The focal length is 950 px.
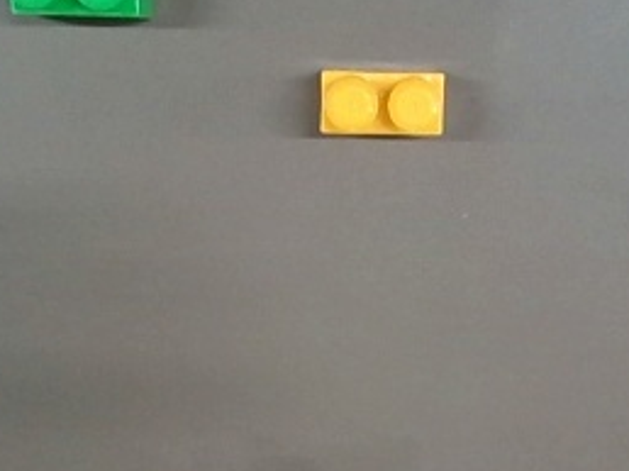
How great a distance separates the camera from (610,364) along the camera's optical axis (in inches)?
21.58

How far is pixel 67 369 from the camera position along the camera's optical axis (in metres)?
0.56

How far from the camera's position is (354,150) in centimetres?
52.9

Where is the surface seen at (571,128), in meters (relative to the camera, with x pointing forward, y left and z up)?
(0.523, -0.142, 0.058)

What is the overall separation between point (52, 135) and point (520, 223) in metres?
0.26

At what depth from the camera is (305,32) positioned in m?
0.52

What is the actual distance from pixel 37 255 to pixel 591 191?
0.31 m

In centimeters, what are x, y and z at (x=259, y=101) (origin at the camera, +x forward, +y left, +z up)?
(52.5, 2.9, 7.1)

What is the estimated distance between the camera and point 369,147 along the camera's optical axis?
528 mm

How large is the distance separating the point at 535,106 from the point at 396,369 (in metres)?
0.17

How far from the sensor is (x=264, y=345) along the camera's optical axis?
55.2cm

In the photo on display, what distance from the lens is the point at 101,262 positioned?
54.5 centimetres

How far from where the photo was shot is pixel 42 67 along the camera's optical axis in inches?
20.66

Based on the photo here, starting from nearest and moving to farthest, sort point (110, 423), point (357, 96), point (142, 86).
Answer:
point (357, 96) < point (142, 86) < point (110, 423)

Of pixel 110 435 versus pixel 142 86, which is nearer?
pixel 142 86

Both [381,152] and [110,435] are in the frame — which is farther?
[110,435]

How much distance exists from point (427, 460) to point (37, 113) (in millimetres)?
299

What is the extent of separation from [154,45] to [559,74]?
217 mm

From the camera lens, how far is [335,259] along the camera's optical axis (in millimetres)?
541

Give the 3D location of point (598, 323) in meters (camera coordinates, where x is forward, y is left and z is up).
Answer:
(0.543, -0.166, -0.051)

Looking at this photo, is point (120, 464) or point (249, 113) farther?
point (120, 464)

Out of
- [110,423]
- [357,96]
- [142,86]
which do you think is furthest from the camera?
[110,423]

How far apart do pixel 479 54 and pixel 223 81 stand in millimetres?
138
